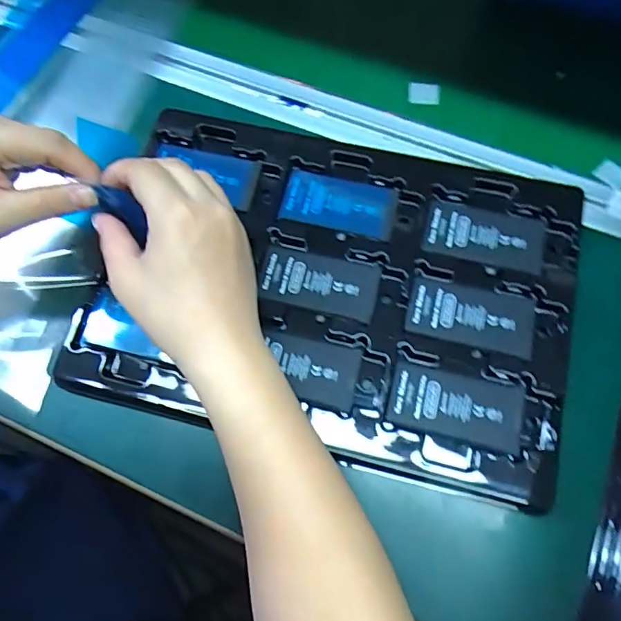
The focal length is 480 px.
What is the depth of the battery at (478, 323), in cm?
33.1
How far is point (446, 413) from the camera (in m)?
0.31
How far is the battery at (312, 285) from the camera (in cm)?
34.5
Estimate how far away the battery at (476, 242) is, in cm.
34.9
